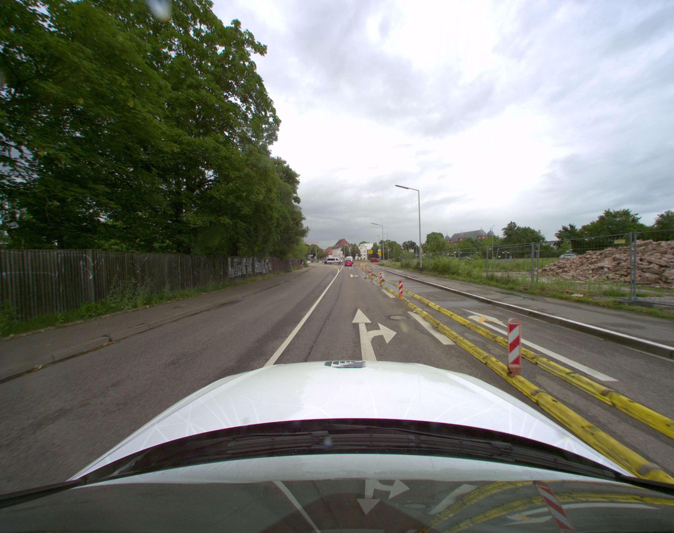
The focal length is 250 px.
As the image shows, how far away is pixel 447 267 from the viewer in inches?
765

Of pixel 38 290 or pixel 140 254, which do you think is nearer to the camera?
pixel 38 290

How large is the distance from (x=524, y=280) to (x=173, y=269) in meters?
15.7

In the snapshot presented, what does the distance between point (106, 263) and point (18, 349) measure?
4682mm

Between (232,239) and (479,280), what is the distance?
50.2ft

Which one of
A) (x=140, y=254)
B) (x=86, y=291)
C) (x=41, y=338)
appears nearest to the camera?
(x=41, y=338)

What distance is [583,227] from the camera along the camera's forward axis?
75.8 m

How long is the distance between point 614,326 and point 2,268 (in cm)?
1319

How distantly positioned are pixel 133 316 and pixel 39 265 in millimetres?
2540

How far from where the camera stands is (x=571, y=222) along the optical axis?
77.4m

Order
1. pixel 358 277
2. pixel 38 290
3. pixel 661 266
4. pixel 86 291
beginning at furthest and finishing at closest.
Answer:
pixel 358 277 > pixel 661 266 > pixel 86 291 > pixel 38 290

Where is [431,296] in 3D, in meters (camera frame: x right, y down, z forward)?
(3.55, 1.24, 9.93)

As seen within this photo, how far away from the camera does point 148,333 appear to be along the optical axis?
18.2ft

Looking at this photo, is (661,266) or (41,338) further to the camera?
(661,266)

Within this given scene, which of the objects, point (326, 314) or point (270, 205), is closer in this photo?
point (326, 314)

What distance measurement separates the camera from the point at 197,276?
13.2m

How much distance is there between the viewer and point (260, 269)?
2261 centimetres

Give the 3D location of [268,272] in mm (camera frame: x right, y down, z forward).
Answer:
(-7202, 681, 24802)

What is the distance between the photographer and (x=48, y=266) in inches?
262

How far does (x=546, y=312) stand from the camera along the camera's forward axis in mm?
6372

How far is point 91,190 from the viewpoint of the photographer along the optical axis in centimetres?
619

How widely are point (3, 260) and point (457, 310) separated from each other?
35.8ft

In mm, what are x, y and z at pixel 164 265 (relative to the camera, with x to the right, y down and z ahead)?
(-7610, 38, 10814)
